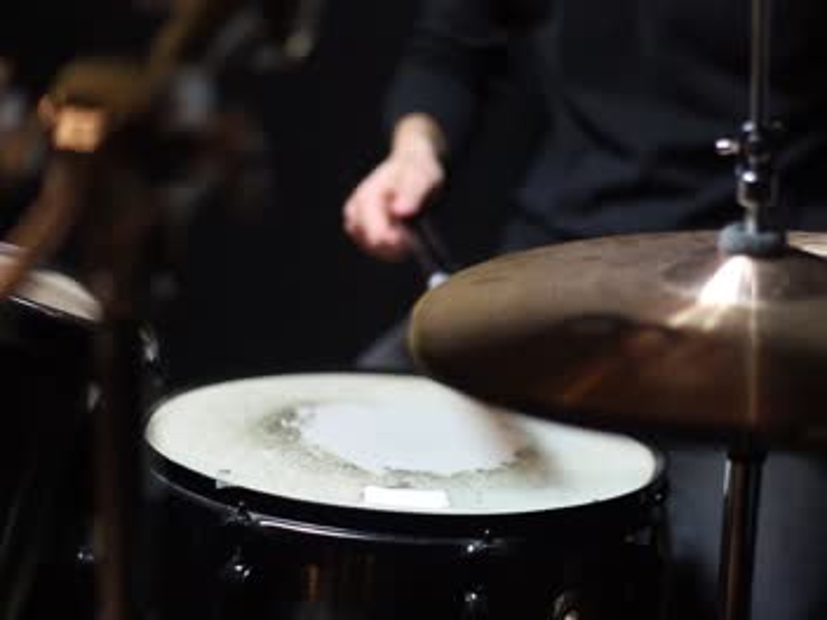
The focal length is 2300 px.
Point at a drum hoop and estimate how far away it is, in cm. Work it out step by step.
Pixel: (419, 524)
Edge pixels: (156, 477), (654, 524)
Span in pixels = √((654 - 156)² + (524 - 477)²) = 500 px
True span ≈ 33.7 cm
Depth = focal length × true span / span in pixels = 2300 × 33.7 / 500 = 155.0 cm
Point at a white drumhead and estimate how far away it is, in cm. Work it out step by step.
Pixel: (391, 445)
Edge pixels: (151, 421), (654, 473)
Span in pixels = √((654 - 151)² + (473 - 421)²) = 506 px
True span ≈ 36.8 cm
Depth = focal length × true span / span in pixels = 2300 × 36.8 / 506 = 167.3 cm
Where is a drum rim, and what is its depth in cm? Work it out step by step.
Pixel: (337, 506)
Edge pixels: (144, 430), (661, 482)
Span in pixels = √((661 - 144)² + (482 - 430)²) = 520 px
True span ≈ 37.0 cm
Depth = focal length × true span / span in pixels = 2300 × 37.0 / 520 = 163.7 cm
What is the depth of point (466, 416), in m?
1.749
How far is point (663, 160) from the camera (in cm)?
197.0
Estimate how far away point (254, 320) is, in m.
2.456
